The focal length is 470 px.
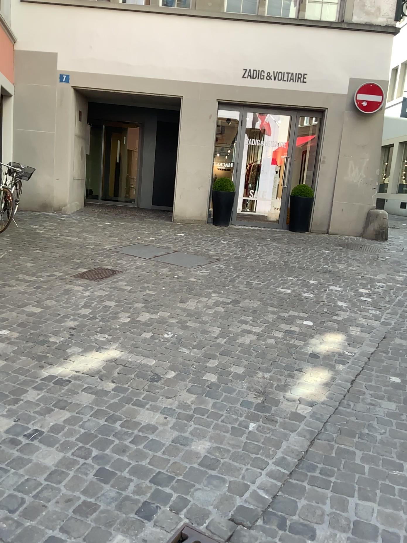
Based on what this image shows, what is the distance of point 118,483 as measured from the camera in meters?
2.02

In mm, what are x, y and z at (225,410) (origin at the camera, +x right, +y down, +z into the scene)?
(125, 786, 2638)

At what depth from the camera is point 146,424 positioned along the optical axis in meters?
2.46

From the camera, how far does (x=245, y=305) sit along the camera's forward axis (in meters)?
4.51

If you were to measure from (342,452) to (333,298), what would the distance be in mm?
2691

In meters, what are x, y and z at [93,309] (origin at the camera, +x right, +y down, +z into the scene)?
(-0.96, 0.33, 4.08)

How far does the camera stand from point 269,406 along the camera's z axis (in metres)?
2.72

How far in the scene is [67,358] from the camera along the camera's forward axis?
3.14m

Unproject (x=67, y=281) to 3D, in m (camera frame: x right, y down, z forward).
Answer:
(-1.40, 0.10, 4.83)

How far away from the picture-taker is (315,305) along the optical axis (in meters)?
4.62

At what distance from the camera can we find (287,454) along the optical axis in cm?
229

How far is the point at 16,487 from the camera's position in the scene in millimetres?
1950

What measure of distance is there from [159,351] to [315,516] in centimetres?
168

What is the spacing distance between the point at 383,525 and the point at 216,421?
0.94 meters

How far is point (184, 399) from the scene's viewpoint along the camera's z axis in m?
2.72

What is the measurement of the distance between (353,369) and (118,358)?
1629 mm

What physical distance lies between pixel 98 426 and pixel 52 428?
23cm

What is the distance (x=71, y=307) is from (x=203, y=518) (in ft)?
8.53
